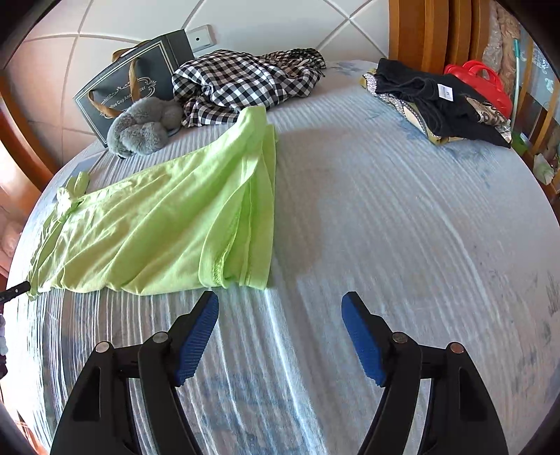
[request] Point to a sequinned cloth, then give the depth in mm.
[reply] I can't spot any sequinned cloth.
[request] Estimate how far the point at x=424, y=260 lies from the black-and-white checked garment at x=242, y=84 in the physical scene.
[reply] 321mm
